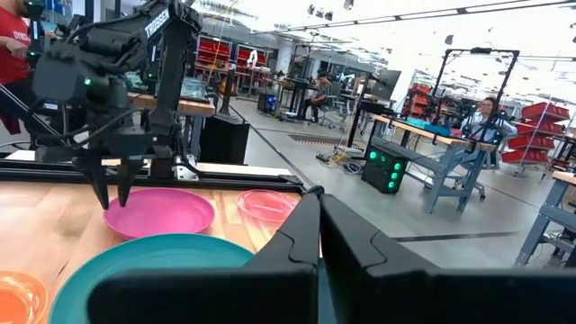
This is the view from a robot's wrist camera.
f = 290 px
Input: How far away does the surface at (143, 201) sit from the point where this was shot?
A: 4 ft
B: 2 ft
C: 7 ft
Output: B
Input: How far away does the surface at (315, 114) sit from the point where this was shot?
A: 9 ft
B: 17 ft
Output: B
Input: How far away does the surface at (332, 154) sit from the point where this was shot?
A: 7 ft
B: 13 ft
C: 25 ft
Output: B
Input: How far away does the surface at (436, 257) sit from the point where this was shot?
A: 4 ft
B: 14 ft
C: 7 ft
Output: C
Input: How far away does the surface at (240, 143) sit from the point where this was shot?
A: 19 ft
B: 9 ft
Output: B
